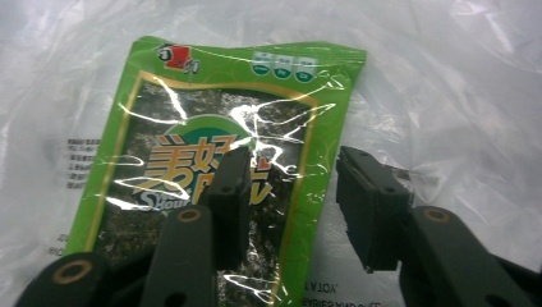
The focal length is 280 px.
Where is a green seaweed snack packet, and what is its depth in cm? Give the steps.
Position in the image: (210, 99)
Opposite edges: (105, 129), (327, 187)
Span in the image = √((327 - 105)² + (187 - 129)²) = 229 px
Actual span ≈ 10.2 cm
Depth = focal length × actual span / span in the image = 280 × 10.2 / 229 = 12.5 cm
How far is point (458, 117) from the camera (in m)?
0.115
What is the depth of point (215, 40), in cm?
16.0
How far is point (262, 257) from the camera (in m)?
0.109
